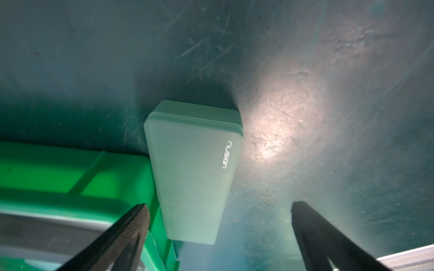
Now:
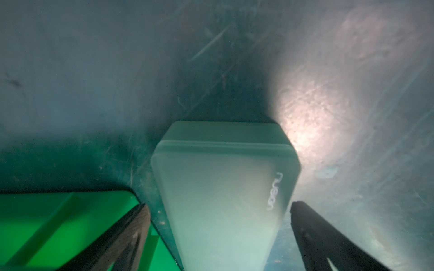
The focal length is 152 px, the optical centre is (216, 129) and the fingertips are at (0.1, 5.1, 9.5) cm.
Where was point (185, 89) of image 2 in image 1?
[172, 77]
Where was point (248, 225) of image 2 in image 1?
[210, 180]
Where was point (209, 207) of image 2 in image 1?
[183, 164]
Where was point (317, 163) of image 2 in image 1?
[265, 142]
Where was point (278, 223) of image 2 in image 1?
[230, 178]
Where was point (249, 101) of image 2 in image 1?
[217, 91]
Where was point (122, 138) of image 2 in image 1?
[120, 108]
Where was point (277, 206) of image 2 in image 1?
[229, 166]
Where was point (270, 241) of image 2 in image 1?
[225, 193]
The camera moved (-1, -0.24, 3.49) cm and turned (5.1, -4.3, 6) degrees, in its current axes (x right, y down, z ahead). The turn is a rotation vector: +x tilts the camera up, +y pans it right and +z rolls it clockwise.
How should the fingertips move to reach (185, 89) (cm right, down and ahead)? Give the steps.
Match in image 1: (172, 77)
Lens distortion: small
Corrected for the turn = (172, 77) rotated by (-5.1, 4.3, -6) degrees = (181, 97)
Disparity in y = 97 - 89 = 8 px, too small to triangulate
Estimated depth ≈ 8.1 cm
Right of the camera = (x - centre x) × depth / focal length = (185 - 216) × 8.1 / 152 = -1.7 cm
Down from the camera = (y - centre y) × depth / focal length = (89 - 129) × 8.1 / 152 = -2.1 cm
From the fingertips = (right, down, depth) - fingertips = (-1.7, -2.1, 8.1) - (0.1, 5.1, 9.5) = (-1.8, -7.2, -1.4) cm
Between the fingers? no
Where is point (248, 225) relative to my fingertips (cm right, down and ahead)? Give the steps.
Match in image 1: (210, 180)
Lens distortion: small
Corrected for the turn = (210, 180) rotated by (-5.1, 4.3, -6) degrees = (228, 195)
Disparity in y = 195 - 225 = -30 px
Pixels from centre = 195 - 129 = 66 px
Depth = (focal length × move down - pixels from centre × move ahead) / disparity = (152 × (-0.24) - 66 × 3.49) / (-30) = (-36.48 - 230.34) / (-30) = -266.82 / (-30) = 8.9 cm
Right of the camera ≈ 1.9 cm
Down from the camera ≈ 5.2 cm
From the fingertips = (right, down, depth) - fingertips = (1.9, 5.2, 8.9) - (0.1, 5.1, 9.5) = (1.8, 0.1, -0.6) cm
Between the fingers? yes
